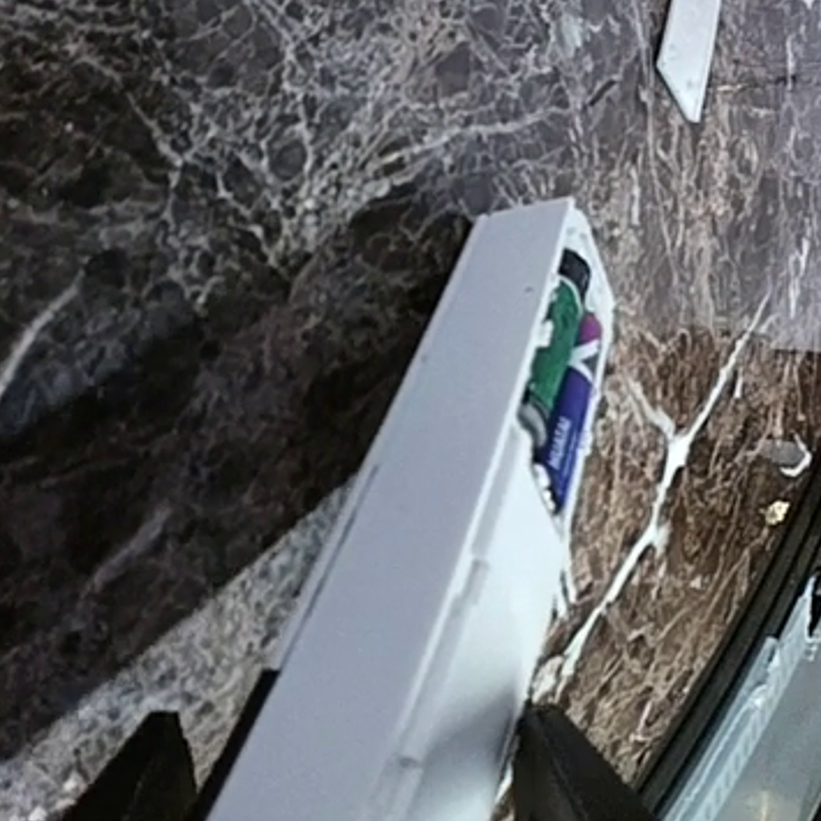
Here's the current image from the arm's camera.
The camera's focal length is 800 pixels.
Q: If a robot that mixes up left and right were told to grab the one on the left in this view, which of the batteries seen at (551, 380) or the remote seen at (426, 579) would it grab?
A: the batteries
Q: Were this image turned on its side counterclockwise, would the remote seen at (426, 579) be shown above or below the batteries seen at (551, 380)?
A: below
